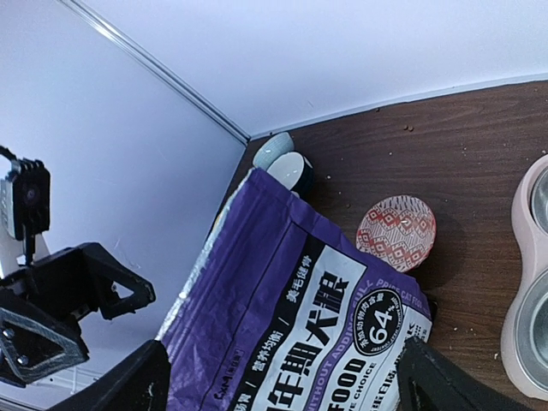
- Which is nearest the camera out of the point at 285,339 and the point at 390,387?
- the point at 285,339
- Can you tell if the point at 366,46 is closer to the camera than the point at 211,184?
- yes
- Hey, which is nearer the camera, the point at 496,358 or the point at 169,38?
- the point at 496,358
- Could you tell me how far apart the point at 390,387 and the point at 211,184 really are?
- approx. 75.2 cm
